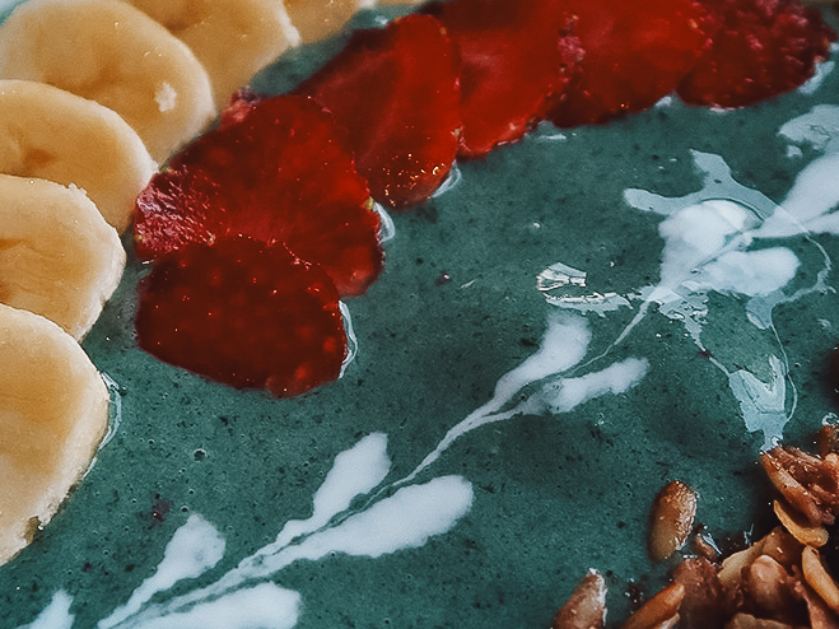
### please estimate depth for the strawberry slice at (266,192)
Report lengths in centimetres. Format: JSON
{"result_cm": 25.0}

